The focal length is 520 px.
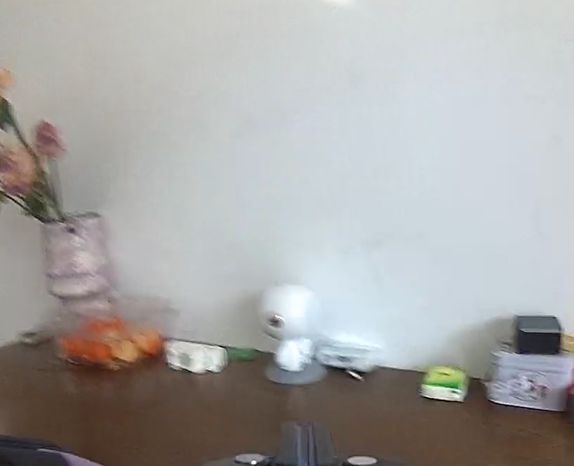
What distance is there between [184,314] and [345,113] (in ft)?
1.512

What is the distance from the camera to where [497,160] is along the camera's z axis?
597 mm

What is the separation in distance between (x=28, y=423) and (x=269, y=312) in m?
0.358

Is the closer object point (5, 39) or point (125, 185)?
point (125, 185)

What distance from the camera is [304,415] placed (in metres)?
0.567

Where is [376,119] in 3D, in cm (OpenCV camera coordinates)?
(11.5, -15.1, 67.5)

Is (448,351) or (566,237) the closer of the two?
(566,237)

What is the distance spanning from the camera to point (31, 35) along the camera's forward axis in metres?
1.068

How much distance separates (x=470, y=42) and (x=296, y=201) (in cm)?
33.4

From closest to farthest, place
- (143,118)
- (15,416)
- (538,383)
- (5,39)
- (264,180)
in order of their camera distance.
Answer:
(538,383) < (15,416) < (264,180) < (143,118) < (5,39)

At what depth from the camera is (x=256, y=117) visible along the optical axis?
775 mm

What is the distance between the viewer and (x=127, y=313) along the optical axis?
0.870 metres

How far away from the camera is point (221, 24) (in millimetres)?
778

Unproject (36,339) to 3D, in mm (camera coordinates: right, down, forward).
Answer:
(-509, 200, 960)

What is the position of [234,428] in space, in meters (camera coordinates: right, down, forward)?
(-0.060, 0.217, 0.555)

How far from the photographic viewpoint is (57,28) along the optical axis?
100.6 centimetres

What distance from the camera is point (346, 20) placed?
2.194 feet

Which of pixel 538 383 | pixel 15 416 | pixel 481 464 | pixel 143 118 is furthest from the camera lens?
pixel 143 118

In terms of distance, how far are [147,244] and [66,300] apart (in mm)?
192

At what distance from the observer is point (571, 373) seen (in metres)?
0.507

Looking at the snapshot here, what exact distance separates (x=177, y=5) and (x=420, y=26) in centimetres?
42.1

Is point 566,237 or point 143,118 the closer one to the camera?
point 566,237

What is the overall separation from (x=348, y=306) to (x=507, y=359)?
0.265 meters
